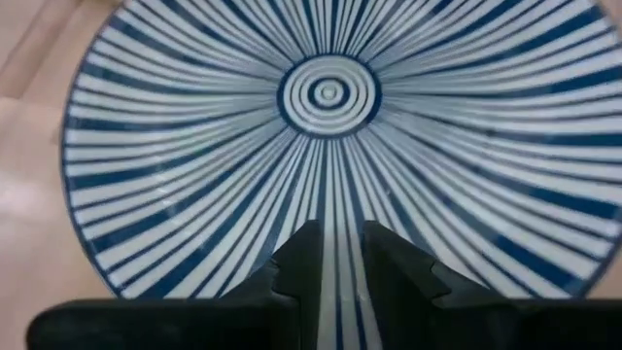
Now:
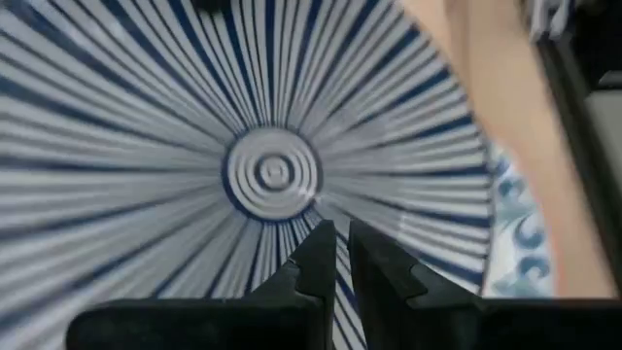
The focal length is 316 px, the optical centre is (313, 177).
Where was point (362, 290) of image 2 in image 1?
on the gripper
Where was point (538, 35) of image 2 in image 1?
out of view
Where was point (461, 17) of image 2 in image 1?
out of view
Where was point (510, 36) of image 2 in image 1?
out of view
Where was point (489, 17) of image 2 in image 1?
out of view
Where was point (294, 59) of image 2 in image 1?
out of view
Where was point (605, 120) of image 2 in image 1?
out of view
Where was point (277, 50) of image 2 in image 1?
out of view
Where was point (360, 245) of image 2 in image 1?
on the gripper
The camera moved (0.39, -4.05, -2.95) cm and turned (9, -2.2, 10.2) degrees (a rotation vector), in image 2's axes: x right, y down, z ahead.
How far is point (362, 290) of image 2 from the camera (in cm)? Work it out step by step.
Same point in image 1: it moves with the camera, so can't triangulate
Estimated depth ≈ 8.6 cm
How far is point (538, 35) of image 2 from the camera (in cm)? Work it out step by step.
Same point in image 1: out of view, so can't triangulate
Estimated depth ≈ 22.1 cm
